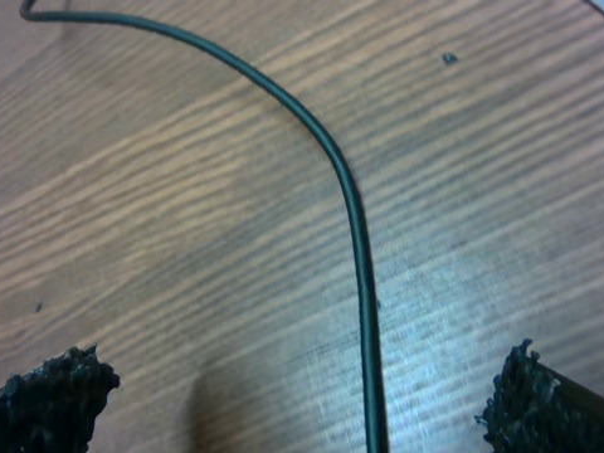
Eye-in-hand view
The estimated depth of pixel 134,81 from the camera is 208 millimetres.
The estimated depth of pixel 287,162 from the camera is 151 millimetres.
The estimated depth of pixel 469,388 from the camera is 102 millimetres.
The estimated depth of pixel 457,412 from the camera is 100 millimetres.
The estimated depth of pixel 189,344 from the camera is 136 millimetres.
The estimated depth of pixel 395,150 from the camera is 136 millimetres.
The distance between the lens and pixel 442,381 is 104 millimetres.
